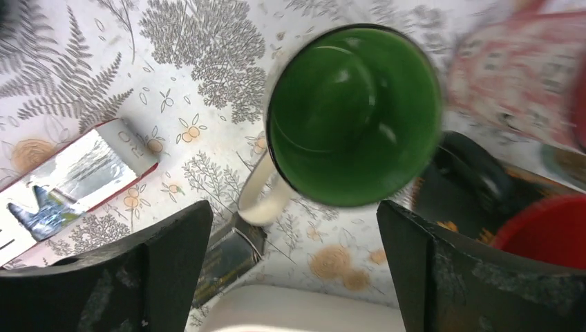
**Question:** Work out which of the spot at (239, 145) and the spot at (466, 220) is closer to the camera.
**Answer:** The spot at (466, 220).

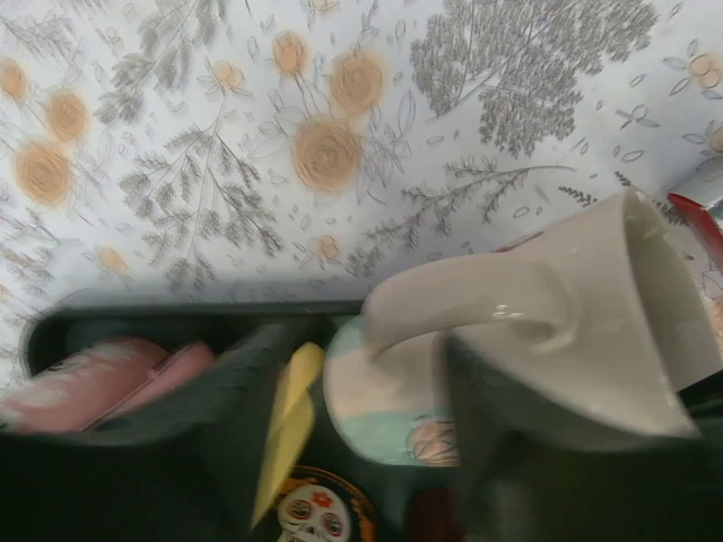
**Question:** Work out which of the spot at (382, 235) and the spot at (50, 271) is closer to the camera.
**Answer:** The spot at (382, 235).

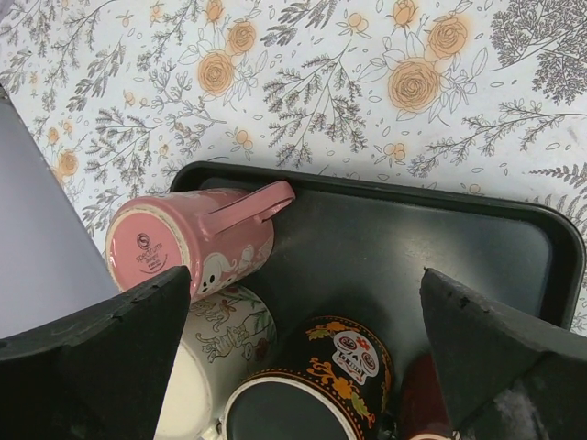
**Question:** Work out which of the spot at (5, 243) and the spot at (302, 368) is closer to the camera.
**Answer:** The spot at (302, 368).

